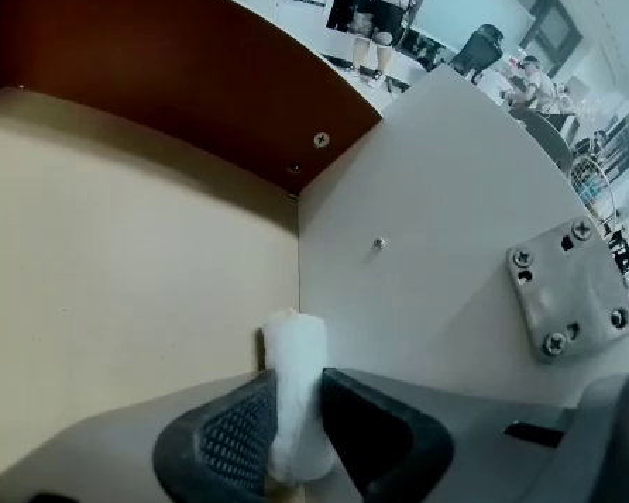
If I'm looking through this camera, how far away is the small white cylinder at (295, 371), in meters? 0.096 m
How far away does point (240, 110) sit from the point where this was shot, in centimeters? 12.2 cm
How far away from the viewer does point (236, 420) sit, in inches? 2.3 in
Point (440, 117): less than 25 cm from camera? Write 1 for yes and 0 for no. 1
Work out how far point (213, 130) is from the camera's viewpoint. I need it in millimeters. 129 mm
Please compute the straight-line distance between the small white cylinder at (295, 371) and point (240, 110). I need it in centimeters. 15.9 cm
